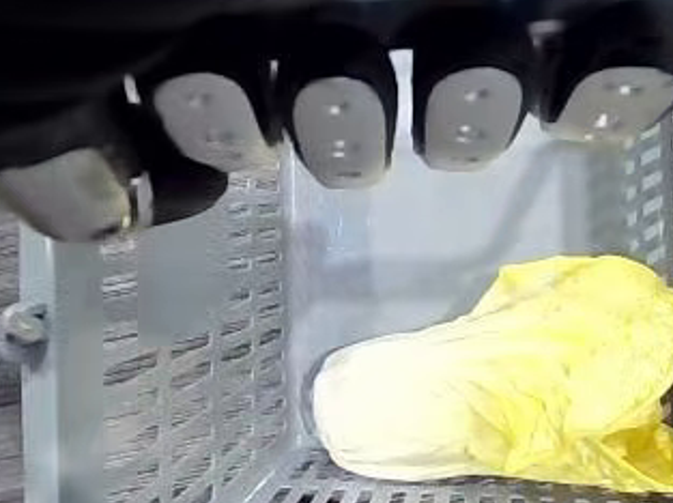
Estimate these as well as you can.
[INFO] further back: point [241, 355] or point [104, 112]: Point [241, 355].
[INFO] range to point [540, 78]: 8.5 cm.
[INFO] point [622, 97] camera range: 8.0 cm.
